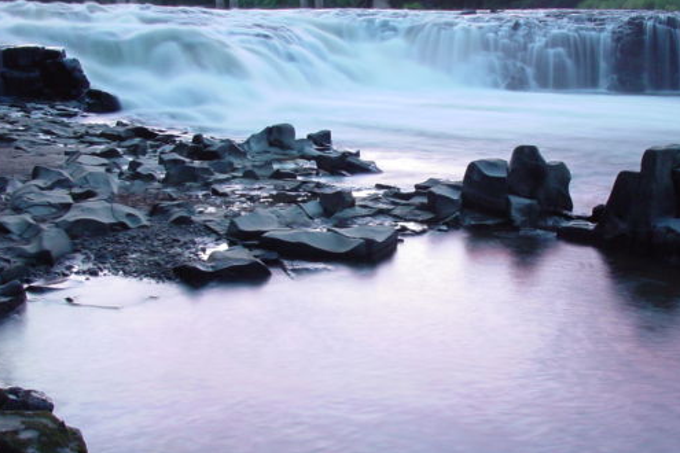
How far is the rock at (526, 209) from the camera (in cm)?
562.1
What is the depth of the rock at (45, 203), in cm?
530.9
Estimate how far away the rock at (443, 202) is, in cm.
573.8
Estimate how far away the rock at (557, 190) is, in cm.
577.0
